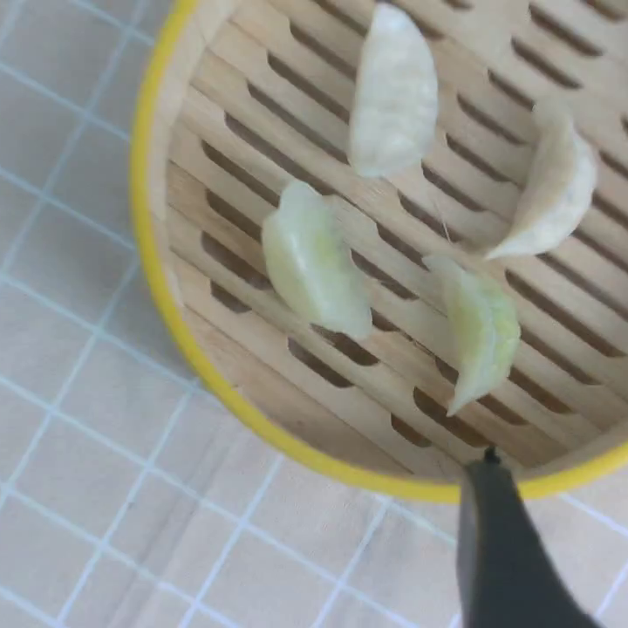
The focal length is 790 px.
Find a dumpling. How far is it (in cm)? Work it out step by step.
Position in the image: (555, 201)
Endpoints: (530, 254), (573, 122)
Size in the image = sqrt((573 - 530)^2 + (254 - 122)^2) = 139 px
Actual size ≈ 5.0 cm
Depth = focal length * actual size / size in the image = 790 * 5.0 / 139 = 28.4 cm
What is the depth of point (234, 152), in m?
0.30
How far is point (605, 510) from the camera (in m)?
0.32
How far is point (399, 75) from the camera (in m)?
0.28
